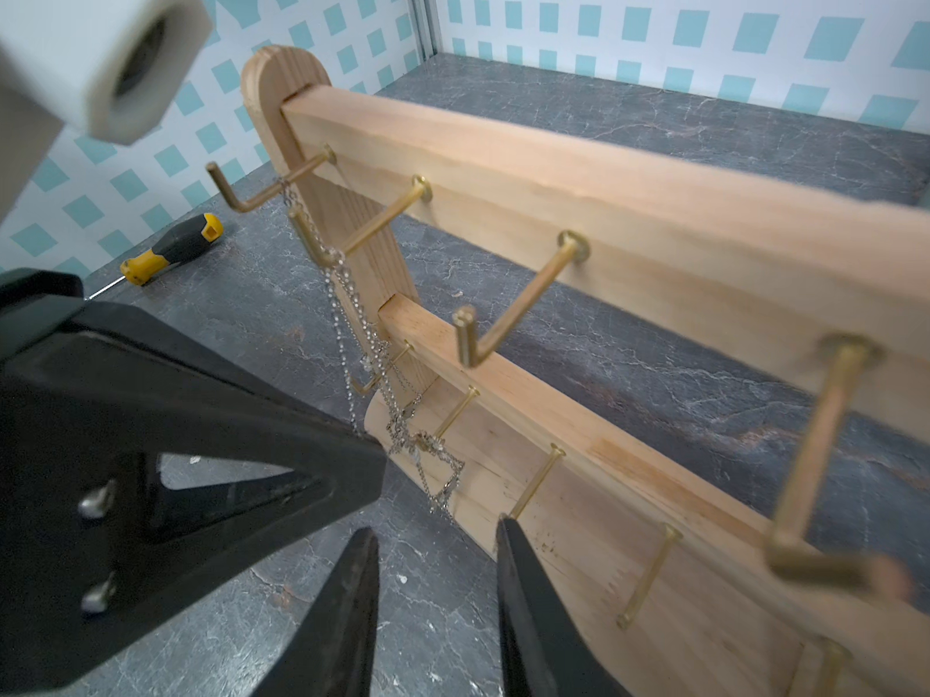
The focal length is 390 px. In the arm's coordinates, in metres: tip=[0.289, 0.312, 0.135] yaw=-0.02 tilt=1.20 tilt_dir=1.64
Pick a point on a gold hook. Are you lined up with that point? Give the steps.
Gold hook: at (475, 344)
Spot straight below the gripper: (490, 632)
Gap right in the image ≈ 0.018 m, after correcting for the viewing angle (in raw pixels, the point is left of the landing spot)
Gap up in the image ≈ 0.013 m
Image right, in the arm's axes = (cos(yaw), sin(yaw)) = (cos(-0.02), sin(-0.02)) = (1.000, -0.020)
Image up, in the arm's axes = (-sin(yaw), cos(yaw)) = (0.020, 1.000)
Move = gap right * image right + gap up * image up = 0.018 * (1.000, -0.020) + 0.013 * (0.020, 1.000) = (0.018, 0.013) m
New position = tip + move = (0.289, 0.312) + (0.018, 0.013) = (0.307, 0.325) m
Length of the move = sqrt(0.018^2 + 0.013^2) = 0.022 m
Lined up (within 0.02 m)? 0.022 >= 0.02, so no
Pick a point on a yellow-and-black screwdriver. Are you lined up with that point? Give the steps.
Yellow-and-black screwdriver: at (193, 236)
Spot straight below the gripper: (490, 632)
Gap right in the image ≈ -0.285 m
Gap up in the image ≈ 0.325 m
Image right, in the arm's axes = (cos(yaw), sin(yaw)) = (cos(-0.02), sin(-0.02)) = (1.000, -0.020)
Image up, in the arm's axes = (-sin(yaw), cos(yaw)) = (0.020, 1.000)
Move = gap right * image right + gap up * image up = -0.285 * (1.000, -0.020) + 0.325 * (0.020, 1.000) = (-0.278, 0.331) m
New position = tip + move = (0.289, 0.312) + (-0.278, 0.331) = (0.011, 0.643) m
Length of the move = sqrt((-0.278)^2 + 0.331^2) = 0.432 m
Lined up (within 0.02 m)? 0.432 >= 0.02, so no
